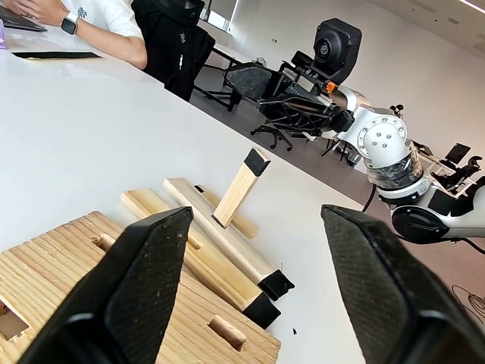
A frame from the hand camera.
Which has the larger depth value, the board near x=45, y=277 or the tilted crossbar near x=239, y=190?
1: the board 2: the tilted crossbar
2
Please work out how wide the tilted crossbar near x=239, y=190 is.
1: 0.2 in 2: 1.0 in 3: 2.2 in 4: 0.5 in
2
